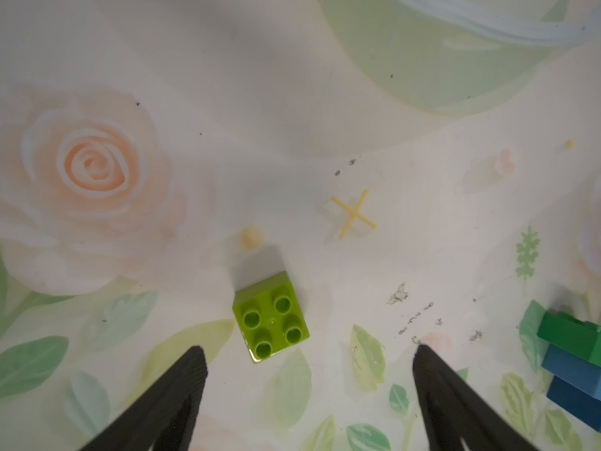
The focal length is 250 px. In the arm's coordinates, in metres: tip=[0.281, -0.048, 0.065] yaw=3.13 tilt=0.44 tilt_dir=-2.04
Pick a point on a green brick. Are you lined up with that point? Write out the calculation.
Green brick: pixel (265, 307)
Going straight down, the gripper lands at: (297, 316)
Error right in the picture ≈ -0.017 m
Error up in the picture ≈ 0.005 m
Picture right, in the arm's axes = (cos(yaw), sin(yaw)) = (cos(3.13), sin(3.13)) = (-1.000, 0.012)
Picture up, in the arm's axes = (-sin(yaw), cos(yaw)) = (-0.012, -1.000)
Move = error right · picture right + error up · picture up = -0.017 · (-1.000, 0.012) + 0.005 · (-0.012, -1.000) = (0.017, -0.005) m
Goal = tip + move = (0.281, -0.048) + (0.017, -0.005) = (0.298, -0.053) m
Length of the move = √(0.017² + (-0.005)²) = 0.018 m
Lined up (within 0.02 m)? 0.018 < 0.02, so yes
